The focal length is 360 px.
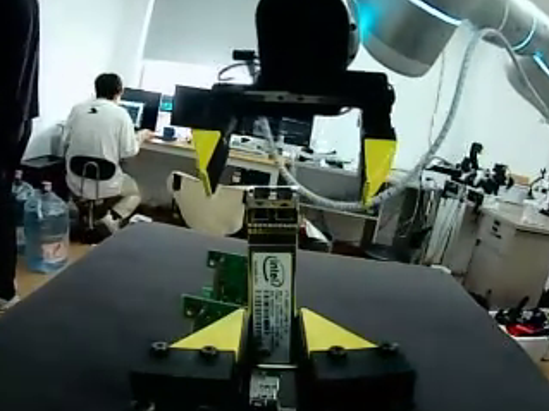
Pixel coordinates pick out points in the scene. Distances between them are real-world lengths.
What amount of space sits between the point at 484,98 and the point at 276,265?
3428 millimetres

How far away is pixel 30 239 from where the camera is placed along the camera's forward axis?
1.625 m

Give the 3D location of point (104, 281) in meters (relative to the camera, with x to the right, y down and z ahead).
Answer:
(-0.240, 0.111, 0.467)

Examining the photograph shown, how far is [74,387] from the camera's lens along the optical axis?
0.262 metres

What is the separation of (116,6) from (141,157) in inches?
59.35

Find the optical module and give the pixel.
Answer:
(272, 265)

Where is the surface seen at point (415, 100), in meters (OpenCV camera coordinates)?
(1.238, -0.899, 2.900)

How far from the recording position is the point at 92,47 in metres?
2.646

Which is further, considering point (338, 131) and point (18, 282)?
point (338, 131)

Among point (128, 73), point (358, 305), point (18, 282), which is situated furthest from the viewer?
point (128, 73)

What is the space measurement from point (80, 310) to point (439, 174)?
2739 mm

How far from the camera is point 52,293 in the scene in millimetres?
395

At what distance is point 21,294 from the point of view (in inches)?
55.96

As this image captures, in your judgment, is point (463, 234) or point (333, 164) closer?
point (463, 234)

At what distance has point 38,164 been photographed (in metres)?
2.015

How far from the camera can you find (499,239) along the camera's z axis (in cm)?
176.4

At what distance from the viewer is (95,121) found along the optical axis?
1.987 meters

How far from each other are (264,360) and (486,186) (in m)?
2.281
